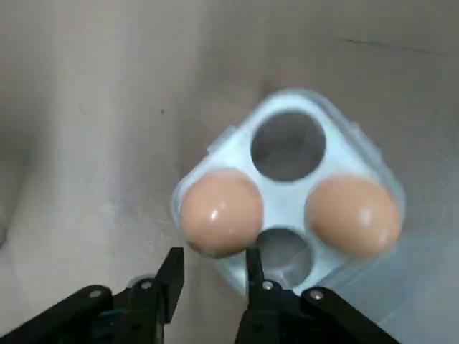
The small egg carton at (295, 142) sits 0.089 meters from the gripper's fingertips.
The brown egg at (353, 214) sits 0.078 meters from the gripper's fingertips.
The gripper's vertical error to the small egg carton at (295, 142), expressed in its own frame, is 0.068 meters up.
